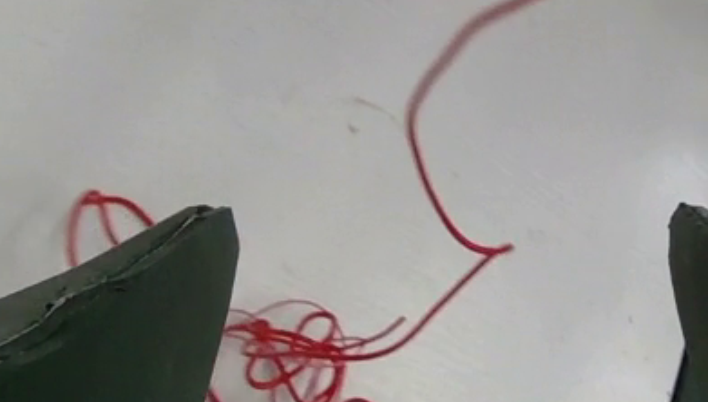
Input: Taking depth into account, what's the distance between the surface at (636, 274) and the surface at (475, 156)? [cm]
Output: Approximately 12.0cm.
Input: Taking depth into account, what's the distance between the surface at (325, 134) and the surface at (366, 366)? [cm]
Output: Approximately 11.1cm.
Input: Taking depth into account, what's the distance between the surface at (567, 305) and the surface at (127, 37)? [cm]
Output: Approximately 25.9cm.
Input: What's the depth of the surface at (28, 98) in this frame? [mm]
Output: Approximately 345mm.
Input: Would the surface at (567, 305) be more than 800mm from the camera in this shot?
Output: No.
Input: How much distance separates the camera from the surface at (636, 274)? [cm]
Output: Approximately 44.2cm.
